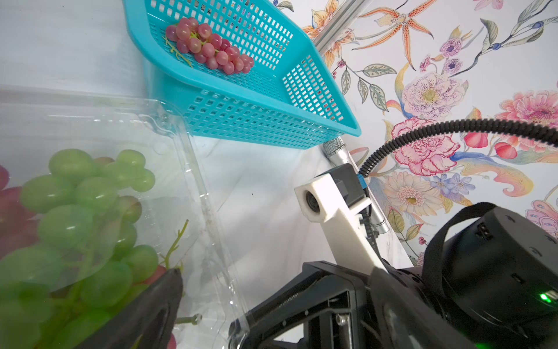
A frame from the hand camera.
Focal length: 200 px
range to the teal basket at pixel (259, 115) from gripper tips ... 163 mm
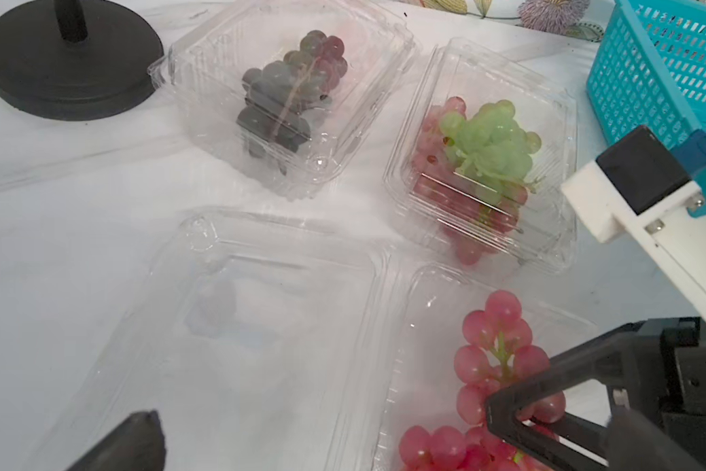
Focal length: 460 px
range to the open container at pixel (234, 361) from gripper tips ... 182 mm
